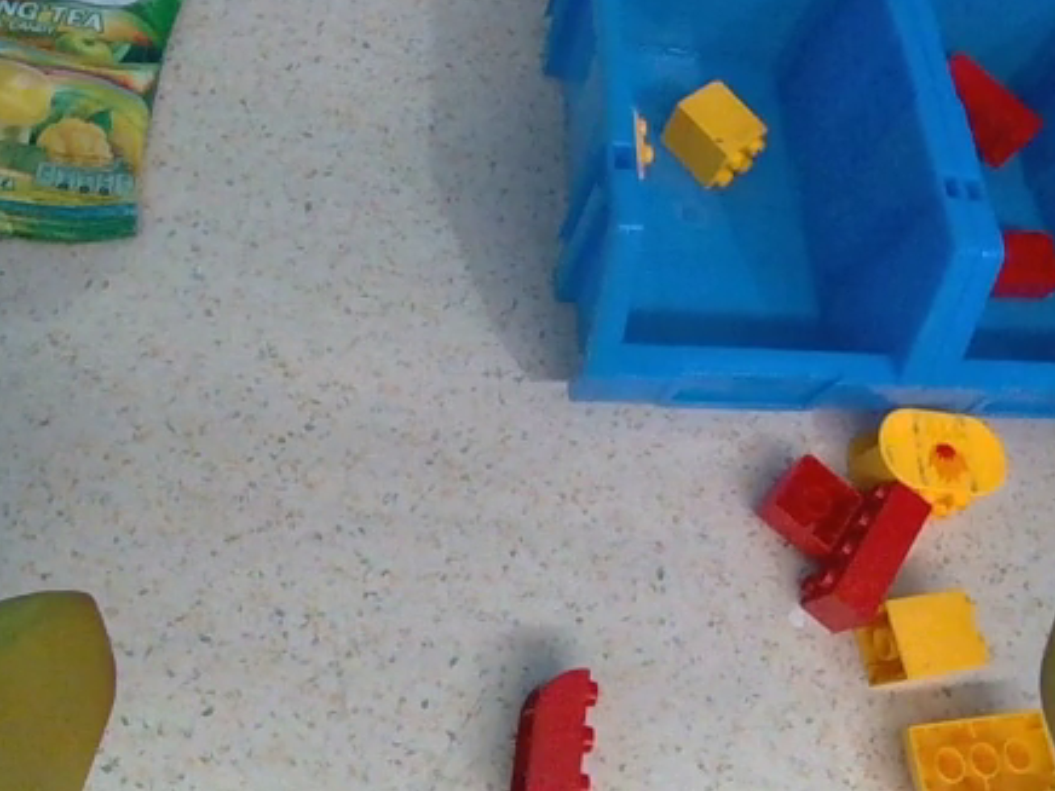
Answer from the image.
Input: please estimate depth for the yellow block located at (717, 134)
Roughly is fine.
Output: 0.48 m.
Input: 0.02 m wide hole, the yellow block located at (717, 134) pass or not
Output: No.
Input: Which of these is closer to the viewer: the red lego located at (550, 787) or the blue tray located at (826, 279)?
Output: The red lego.
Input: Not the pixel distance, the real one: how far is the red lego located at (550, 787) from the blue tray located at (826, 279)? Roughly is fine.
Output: 0.27 m.
